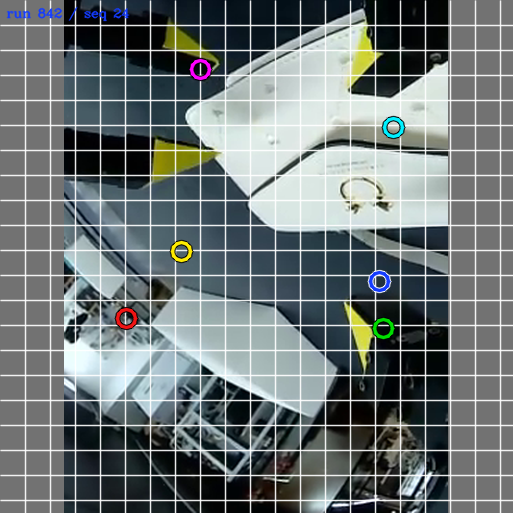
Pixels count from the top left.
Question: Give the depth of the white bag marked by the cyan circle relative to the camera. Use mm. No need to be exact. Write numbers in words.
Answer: One hundred twenty-one millimetres

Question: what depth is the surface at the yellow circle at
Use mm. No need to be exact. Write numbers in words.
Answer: Five hundred ninety-eight millimetres

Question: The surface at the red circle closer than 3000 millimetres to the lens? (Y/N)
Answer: N

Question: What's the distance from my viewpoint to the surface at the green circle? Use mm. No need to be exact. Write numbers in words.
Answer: Eighty-nine millimetres

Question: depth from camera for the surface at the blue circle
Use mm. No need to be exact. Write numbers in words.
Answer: Three hundred twenty-eight millimetres

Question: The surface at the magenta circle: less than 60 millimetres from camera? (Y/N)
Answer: N

